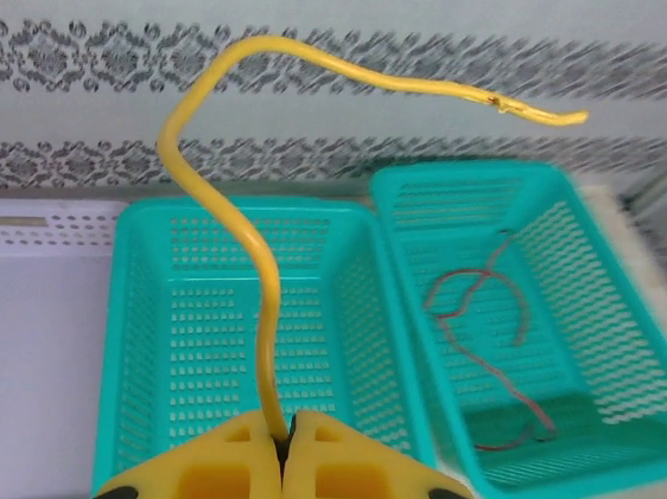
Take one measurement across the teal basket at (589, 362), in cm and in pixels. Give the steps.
Actual size ≈ 36.2 cm
Edges: (492, 162), (577, 498)
Apparent size = √((577 - 492)² + (498 - 162)²) = 347 px
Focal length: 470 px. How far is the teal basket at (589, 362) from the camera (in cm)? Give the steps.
Depth = focal length · actual size / apparent size = 470 · 36.2 / 347 = 49.0 cm
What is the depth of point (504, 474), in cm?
43.0
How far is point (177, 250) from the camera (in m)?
0.501
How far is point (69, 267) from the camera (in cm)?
52.1
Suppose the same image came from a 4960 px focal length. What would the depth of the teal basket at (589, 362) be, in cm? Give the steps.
Depth = focal length · actual size / apparent size = 4960 · 36.2 / 347 = 517.4 cm
